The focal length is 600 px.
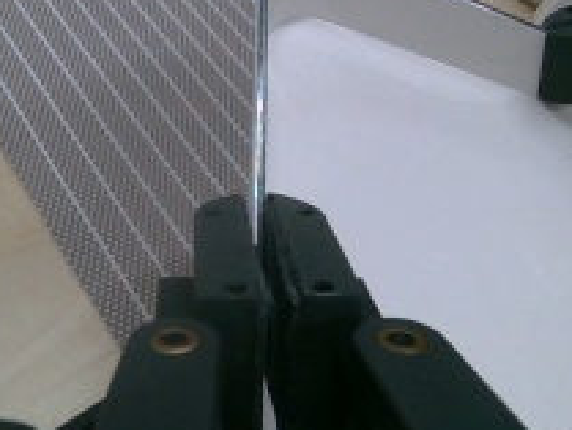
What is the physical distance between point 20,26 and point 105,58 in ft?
0.117

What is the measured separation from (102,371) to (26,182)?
6.8cm

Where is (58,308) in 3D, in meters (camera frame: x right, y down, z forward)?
(-0.066, 0.027, 0.165)

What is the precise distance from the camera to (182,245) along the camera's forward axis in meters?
0.195

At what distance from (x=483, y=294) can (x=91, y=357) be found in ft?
0.364

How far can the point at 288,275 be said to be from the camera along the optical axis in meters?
0.084

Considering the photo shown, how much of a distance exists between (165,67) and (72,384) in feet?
0.456

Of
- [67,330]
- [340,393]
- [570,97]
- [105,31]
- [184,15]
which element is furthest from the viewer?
[184,15]

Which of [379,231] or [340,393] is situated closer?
[340,393]

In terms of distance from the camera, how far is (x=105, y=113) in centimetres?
21.4

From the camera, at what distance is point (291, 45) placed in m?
0.173

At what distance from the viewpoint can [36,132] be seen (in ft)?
0.645

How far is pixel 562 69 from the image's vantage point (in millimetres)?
193

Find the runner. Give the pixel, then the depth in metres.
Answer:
(83, 58), 0.226 metres

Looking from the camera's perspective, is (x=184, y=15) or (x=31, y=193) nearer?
(x=31, y=193)

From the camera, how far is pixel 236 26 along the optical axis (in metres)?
0.279

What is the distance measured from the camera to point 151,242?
19.1cm

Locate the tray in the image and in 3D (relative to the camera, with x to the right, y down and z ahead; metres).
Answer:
[466,223], at (0.052, 0.002, 0.183)

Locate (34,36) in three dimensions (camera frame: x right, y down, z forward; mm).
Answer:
(-99, -70, 222)
